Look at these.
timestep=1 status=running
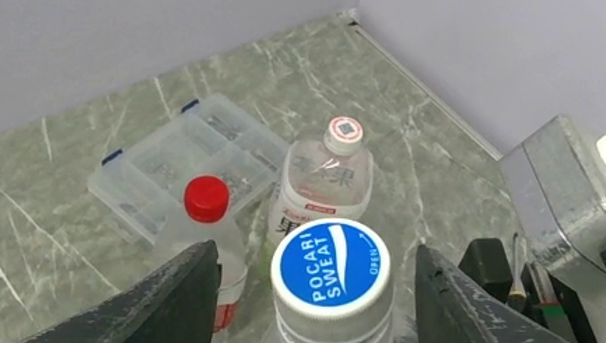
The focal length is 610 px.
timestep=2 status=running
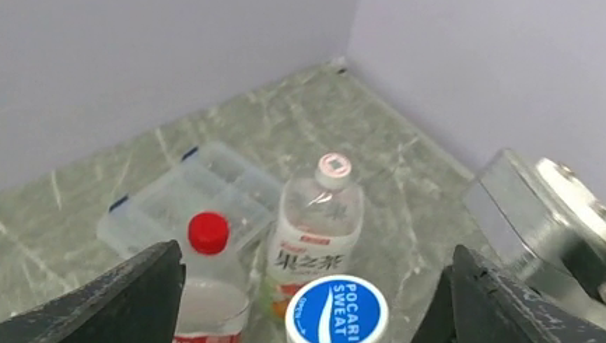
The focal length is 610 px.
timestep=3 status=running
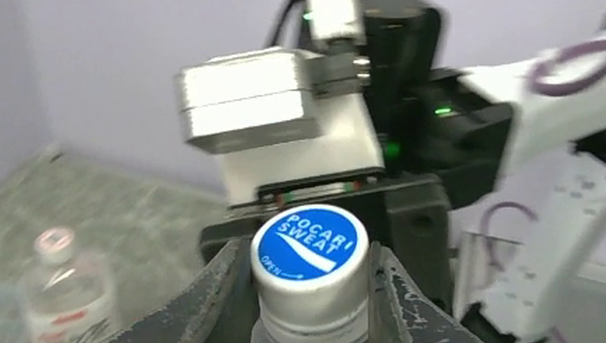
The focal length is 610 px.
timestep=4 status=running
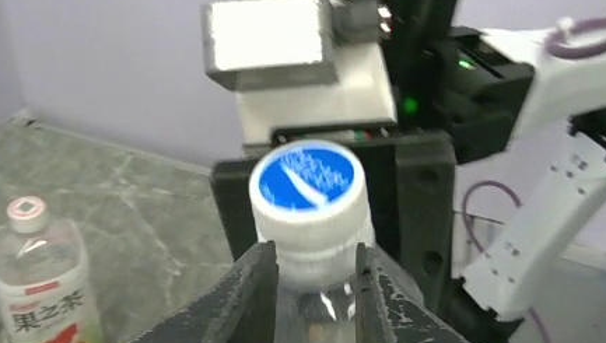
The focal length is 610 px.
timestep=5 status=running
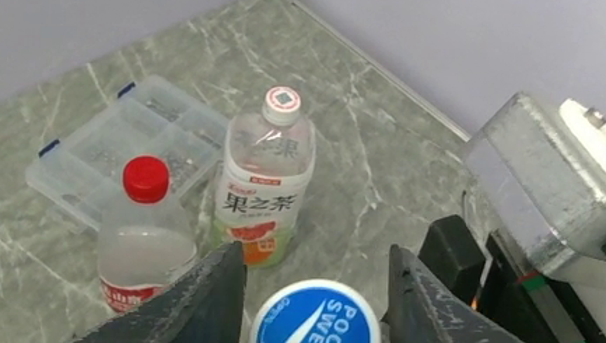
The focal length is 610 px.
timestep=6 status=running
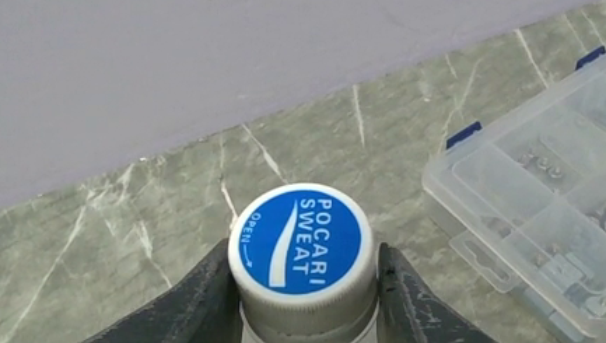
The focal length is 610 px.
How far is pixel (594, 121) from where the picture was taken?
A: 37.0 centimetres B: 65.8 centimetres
A
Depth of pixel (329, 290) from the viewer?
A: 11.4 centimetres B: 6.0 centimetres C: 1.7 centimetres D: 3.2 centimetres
A
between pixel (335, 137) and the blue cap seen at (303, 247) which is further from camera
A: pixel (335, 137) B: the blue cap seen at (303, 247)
A
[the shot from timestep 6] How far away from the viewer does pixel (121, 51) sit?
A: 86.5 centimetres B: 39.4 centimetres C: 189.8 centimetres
B
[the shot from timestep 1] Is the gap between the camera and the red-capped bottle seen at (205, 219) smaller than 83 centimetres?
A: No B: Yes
B
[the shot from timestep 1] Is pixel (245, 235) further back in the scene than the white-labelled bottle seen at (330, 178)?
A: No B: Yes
B
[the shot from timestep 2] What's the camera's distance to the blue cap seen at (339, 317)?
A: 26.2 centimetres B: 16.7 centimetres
B
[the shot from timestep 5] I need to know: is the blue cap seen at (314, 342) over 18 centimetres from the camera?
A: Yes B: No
B
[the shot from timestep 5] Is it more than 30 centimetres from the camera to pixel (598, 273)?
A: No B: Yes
A
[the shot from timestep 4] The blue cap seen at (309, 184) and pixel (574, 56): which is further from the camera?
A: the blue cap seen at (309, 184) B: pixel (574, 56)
B
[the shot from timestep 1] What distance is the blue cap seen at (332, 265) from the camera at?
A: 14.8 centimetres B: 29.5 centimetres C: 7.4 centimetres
A
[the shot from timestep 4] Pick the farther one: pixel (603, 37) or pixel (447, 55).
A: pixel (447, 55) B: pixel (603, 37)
B
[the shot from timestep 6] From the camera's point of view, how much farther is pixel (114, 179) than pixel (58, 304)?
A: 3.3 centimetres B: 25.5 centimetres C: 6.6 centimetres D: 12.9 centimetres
C
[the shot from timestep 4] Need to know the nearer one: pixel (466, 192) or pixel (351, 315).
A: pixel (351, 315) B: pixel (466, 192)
A
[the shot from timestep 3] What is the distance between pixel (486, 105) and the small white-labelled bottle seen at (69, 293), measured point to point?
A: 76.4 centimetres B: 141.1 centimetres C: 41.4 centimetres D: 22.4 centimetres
C
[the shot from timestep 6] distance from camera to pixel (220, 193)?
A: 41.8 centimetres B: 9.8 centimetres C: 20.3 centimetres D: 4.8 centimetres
A
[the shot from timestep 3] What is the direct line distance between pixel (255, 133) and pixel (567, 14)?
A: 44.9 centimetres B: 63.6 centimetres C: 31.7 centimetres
B
